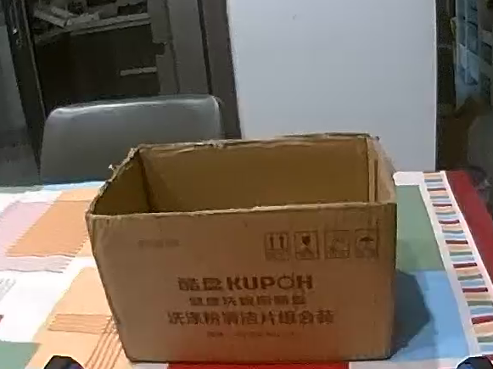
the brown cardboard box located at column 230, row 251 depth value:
38.5 cm
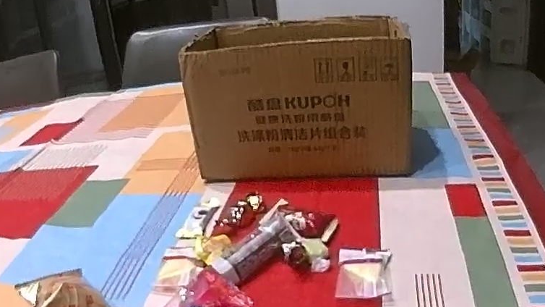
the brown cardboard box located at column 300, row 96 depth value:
43.7 cm
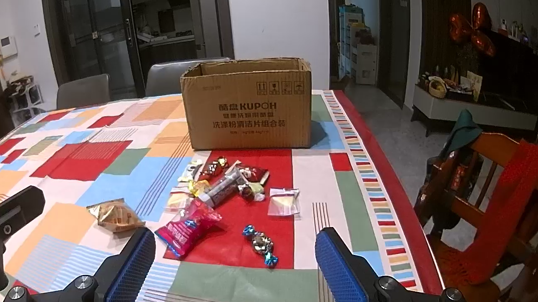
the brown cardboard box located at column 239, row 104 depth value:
45.4 cm
